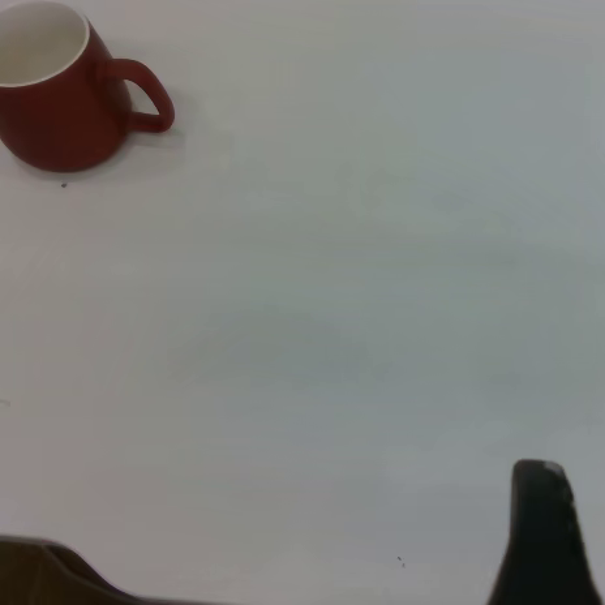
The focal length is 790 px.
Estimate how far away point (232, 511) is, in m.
0.462
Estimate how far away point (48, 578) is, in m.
0.443
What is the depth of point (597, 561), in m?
0.451
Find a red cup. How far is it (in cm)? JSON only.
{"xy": [59, 90], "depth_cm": 50.6}
